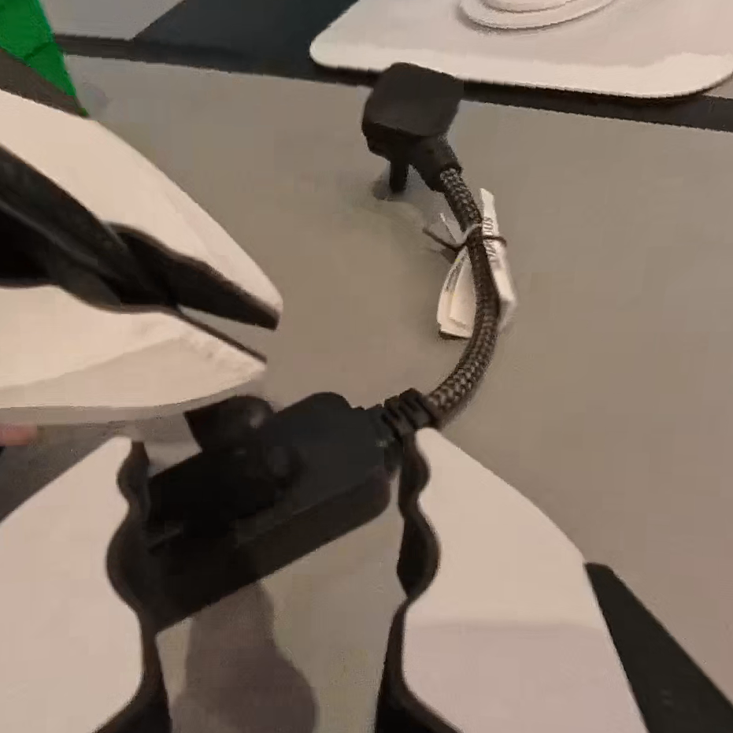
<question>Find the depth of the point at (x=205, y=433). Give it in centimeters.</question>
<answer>About 16.0 centimeters</answer>
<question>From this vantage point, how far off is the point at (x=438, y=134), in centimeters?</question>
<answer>About 26.6 centimeters</answer>
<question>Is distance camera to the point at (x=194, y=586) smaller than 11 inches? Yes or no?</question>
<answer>Yes</answer>
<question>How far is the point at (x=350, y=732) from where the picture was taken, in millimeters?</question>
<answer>About 155 millimeters</answer>
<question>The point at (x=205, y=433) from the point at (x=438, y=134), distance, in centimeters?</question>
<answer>About 16.2 centimeters</answer>
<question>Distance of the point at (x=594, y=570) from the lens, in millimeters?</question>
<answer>About 93 millimeters</answer>
